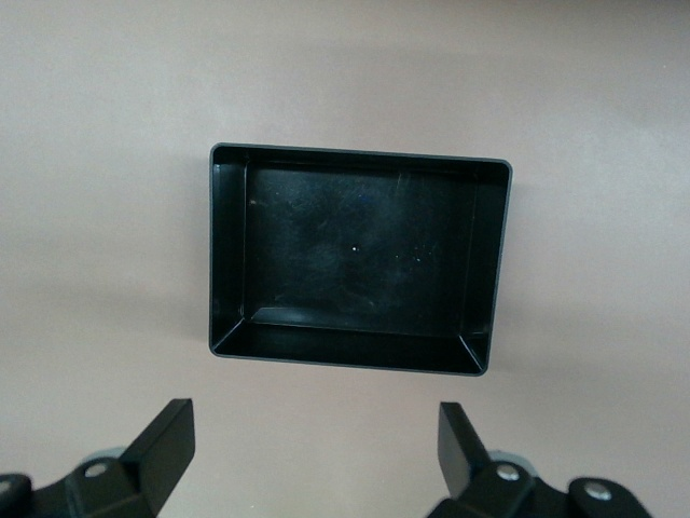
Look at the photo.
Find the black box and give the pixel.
(358, 260)
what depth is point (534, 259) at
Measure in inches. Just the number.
21.8
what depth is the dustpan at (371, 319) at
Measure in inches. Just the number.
Not in this picture.
